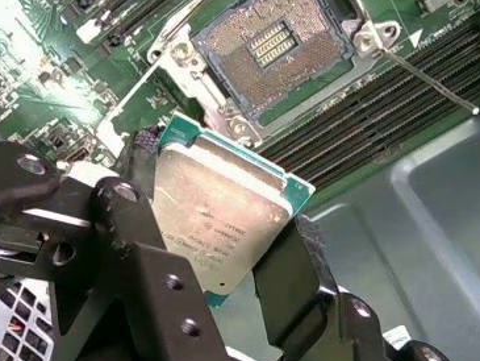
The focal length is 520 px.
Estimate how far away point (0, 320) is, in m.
0.30
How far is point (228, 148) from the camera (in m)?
0.15
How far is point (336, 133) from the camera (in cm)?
26.6
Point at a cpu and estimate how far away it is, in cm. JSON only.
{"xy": [216, 212], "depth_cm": 15.2}
